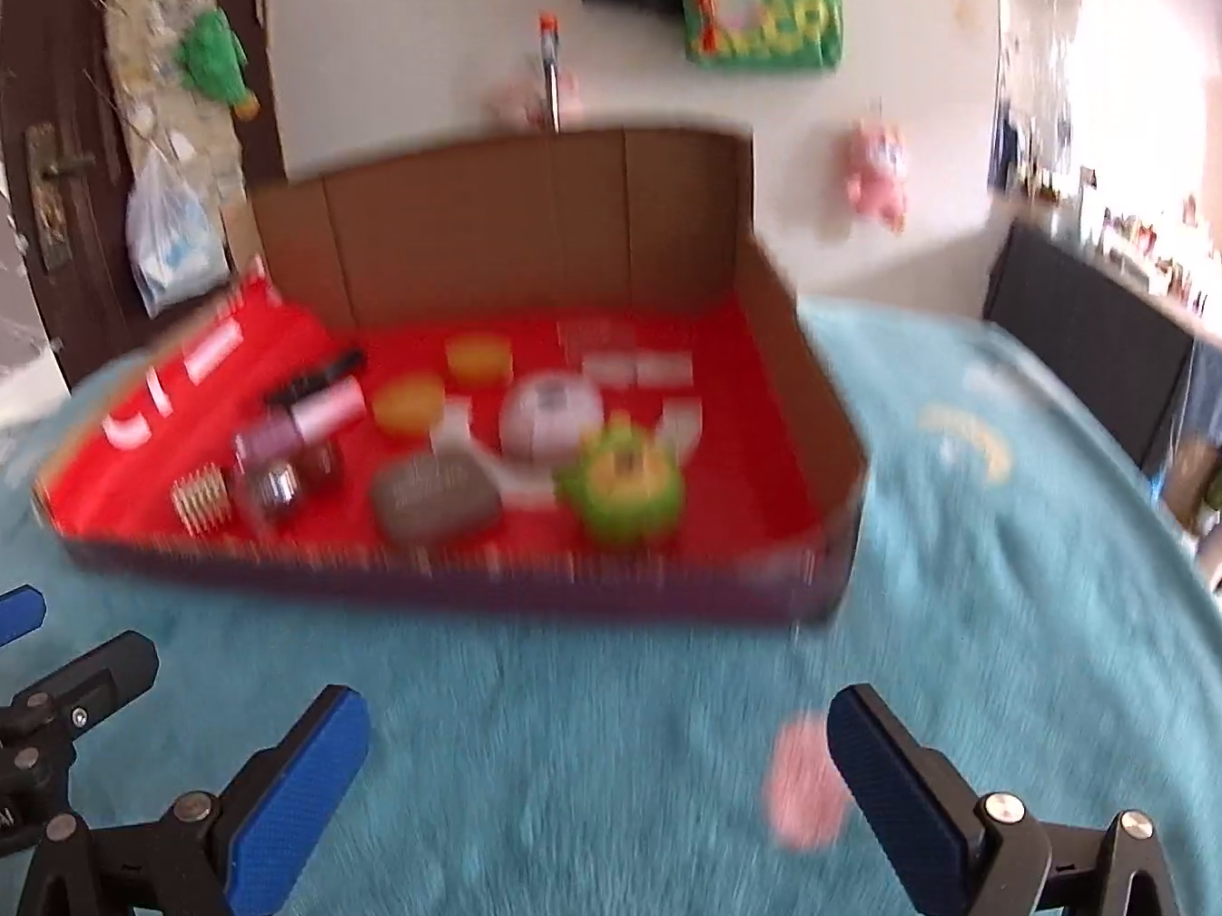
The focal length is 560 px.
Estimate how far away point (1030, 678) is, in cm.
14.9
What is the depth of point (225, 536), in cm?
21.8
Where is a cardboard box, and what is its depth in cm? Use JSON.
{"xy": [612, 221], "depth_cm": 31.2}
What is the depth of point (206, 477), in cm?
21.2
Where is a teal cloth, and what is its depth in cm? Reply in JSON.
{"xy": [546, 881], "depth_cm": 12.2}
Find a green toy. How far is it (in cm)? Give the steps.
Location: (622, 487)
Endpoints: (581, 452), (673, 530)
Size in the image = √((673 − 581)² + (530 − 452)²) = 121 px
Real size ≈ 4.2 cm
Distance from the camera = focal length × real size / size in the image = 560 × 4.2 / 121 = 19.4 cm
